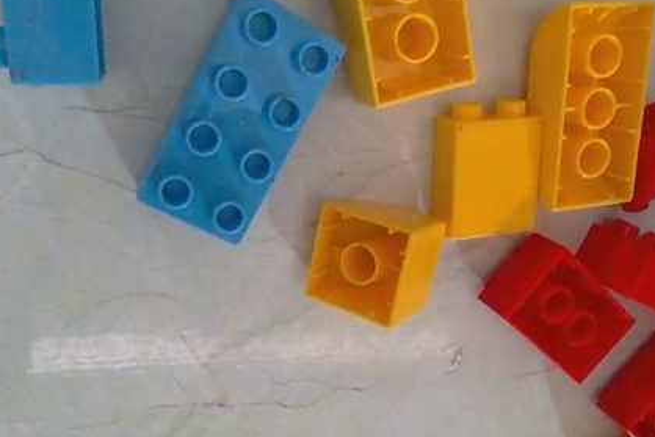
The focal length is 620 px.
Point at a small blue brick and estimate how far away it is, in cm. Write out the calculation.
Position in the image: (265, 74)
Edge pixels: (190, 222), (293, 15)
Size in pixels = sqrt((293 - 190)^2 + (222 - 15)^2) = 231 px
Actual size ≈ 6.1 cm
Distance from the camera = focal length * actual size / size in pixels = 620 * 6.1 / 231 = 16.4 cm
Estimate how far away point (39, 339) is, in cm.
18.7
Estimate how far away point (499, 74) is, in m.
0.203
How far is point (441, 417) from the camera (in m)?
0.242
